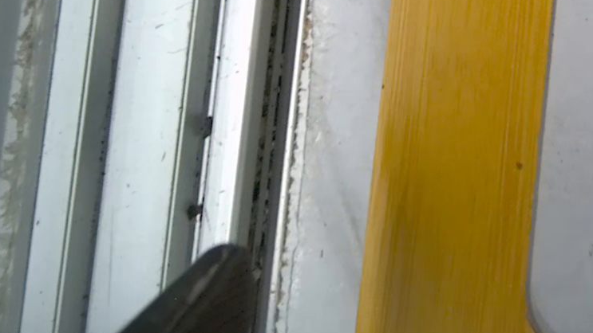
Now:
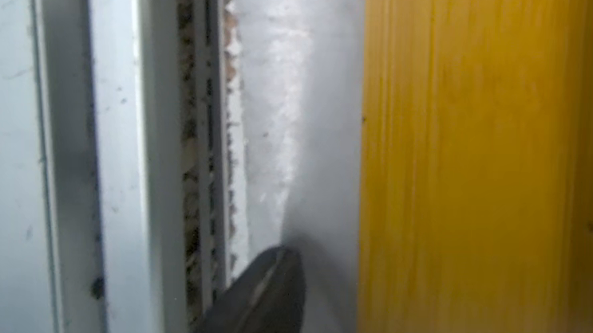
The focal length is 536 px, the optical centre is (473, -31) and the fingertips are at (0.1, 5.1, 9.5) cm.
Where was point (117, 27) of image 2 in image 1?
[239, 26]
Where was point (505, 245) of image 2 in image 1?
[464, 175]
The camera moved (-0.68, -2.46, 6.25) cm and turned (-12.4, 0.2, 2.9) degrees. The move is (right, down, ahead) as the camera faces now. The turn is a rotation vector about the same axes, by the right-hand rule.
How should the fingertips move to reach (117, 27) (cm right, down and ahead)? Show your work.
Match in image 1: (239, 26)
Lens distortion: small
Corrected for the turn = (239, 26) rotated by (12.4, -0.2, -2.9) degrees = (237, -79)
Parallax in x = 237 - 117 = 120 px
Pixels from centre = 237 - 473 = -236 px
Depth = (focal length * move right - pixels from centre * move ahead) / parallax = (536 * (-0.68) - (-236) * 6.25) / 120 = (-364.48 - (-1475)) / 120 = 1110.52 / 120 = 9.3 cm
Right of the camera = (x - centre x) * depth / focal length = (117 - 473) * 9.3 / 536 = -6.2 cm
Down from the camera = (y - centre y) * depth / focal length = (27 - (-31)) * 9.3 / 536 = 1.0 cm
From the fingertips = (right, down, depth) - fingertips = (-6.2, 1.0, 9.3) - (0.1, 5.1, 9.5) = (-6.3, -4.1, -0.2) cm
If I closed now, would that point be between the fingertips? no
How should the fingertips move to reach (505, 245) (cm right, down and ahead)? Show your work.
Match in image 1: (464, 175)
Lens distortion: small
Corrected for the turn = (464, 175) rotated by (12.4, -0.2, -2.9) degrees = (470, 51)
Parallax in y = 51 - 245 = -194 px
Pixels from centre = 51 - (-31) = 82 px
Depth = (focal length * move down - pixels from centre * move ahead) / parallax = (536 * (-2.46) - 82 * 6.25) / (-194) = (-1318.56 - 512.5) / (-194) = -1831.06 / (-194) = 9.4 cm
Right of the camera ~ 0.6 cm
Down from the camera ~ 4.5 cm
From the fingertips = (right, down, depth) - fingertips = (0.6, 4.5, 9.4) - (0.1, 5.1, 9.5) = (0.5, -0.6, -0.1) cm
If I closed now, would that point be between the fingertips? yes
